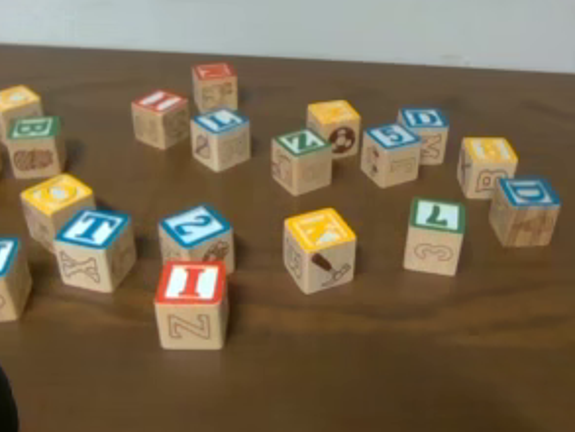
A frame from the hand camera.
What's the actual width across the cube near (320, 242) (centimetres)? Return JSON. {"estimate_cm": 3.9}
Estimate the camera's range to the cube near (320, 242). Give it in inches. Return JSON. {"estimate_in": 13.0}
